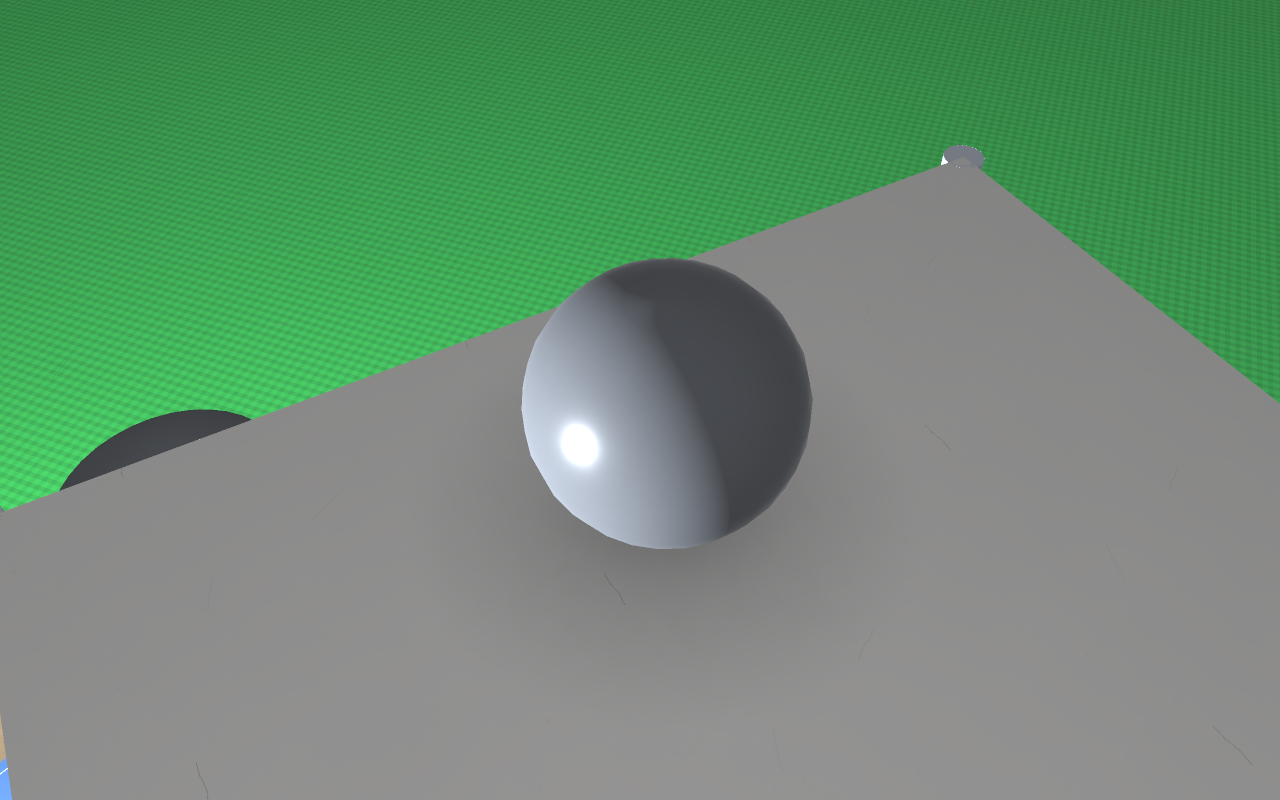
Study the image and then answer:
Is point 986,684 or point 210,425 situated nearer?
point 986,684

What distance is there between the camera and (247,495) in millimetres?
268

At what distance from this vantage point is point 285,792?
0.22 meters

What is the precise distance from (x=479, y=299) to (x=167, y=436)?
1.102ft

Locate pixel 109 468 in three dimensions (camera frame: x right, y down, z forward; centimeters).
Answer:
(-48.4, 6.3, 95.5)

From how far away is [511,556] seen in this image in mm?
255

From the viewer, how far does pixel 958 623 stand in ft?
0.79

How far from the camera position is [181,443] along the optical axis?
0.98 meters

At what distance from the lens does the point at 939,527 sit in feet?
0.85

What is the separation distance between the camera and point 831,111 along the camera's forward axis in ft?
4.42

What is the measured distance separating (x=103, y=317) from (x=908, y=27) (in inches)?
43.89

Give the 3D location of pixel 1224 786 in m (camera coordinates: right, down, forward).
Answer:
(0.120, 0.080, 0.215)

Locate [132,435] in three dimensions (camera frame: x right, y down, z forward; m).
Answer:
(-0.473, 0.033, 0.975)

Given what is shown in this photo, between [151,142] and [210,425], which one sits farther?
[151,142]

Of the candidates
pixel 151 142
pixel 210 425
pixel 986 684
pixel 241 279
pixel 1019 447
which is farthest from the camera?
pixel 151 142

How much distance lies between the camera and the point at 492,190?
124.5 cm

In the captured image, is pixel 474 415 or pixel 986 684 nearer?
pixel 986 684

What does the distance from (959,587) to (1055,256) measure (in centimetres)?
13.1

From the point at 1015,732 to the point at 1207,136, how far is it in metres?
1.31

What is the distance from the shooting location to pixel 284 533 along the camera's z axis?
0.26 meters

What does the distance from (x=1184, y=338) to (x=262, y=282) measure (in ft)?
3.34

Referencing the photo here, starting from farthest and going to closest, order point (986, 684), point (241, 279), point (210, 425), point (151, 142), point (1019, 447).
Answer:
point (151, 142), point (241, 279), point (210, 425), point (1019, 447), point (986, 684)

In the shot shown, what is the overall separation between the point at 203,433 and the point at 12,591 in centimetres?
77.7
